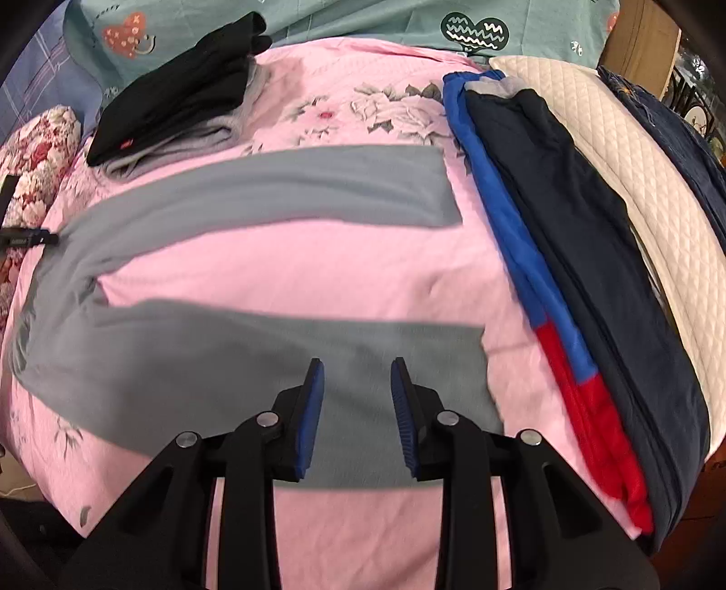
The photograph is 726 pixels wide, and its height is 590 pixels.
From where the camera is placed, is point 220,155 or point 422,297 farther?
point 220,155

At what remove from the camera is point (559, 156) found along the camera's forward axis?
254 mm

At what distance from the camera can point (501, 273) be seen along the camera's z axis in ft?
0.718

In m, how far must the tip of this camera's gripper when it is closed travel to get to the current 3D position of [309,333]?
0.078

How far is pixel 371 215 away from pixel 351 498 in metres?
0.224

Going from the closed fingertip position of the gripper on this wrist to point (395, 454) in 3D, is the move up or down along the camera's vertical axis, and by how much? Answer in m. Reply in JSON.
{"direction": "down", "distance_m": 0.063}

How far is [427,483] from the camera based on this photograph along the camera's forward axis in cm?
14.3

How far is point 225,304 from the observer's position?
0.208 metres

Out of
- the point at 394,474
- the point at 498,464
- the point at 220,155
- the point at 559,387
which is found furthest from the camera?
the point at 220,155

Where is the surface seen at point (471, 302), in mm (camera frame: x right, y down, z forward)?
(87, 5, 207)

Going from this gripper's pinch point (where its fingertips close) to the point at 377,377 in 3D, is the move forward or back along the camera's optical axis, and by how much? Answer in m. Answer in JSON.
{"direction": "forward", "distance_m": 0.053}

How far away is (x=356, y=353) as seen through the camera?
19.0cm

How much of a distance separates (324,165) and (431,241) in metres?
0.140

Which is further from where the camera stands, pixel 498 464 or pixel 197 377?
pixel 197 377

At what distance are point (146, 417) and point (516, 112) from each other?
52.9 centimetres

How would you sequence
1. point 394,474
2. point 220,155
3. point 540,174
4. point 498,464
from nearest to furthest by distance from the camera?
point 498,464 < point 394,474 < point 540,174 < point 220,155

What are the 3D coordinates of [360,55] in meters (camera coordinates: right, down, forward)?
(0.000, -0.430, 0.361)

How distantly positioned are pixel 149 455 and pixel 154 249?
20.5 cm

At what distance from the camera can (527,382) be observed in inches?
6.90

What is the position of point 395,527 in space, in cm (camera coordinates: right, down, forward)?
(2.2, 14.3, 12.8)

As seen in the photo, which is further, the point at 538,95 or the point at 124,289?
the point at 538,95

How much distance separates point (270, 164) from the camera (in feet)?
0.908

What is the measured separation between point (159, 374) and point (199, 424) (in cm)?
5.8

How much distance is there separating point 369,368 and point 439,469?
12.3 centimetres

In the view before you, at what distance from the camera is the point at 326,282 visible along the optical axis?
0.708ft

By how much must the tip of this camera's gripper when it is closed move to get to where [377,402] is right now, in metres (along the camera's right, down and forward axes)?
(0.011, 0.033, 0.044)

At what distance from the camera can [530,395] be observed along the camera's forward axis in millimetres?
170
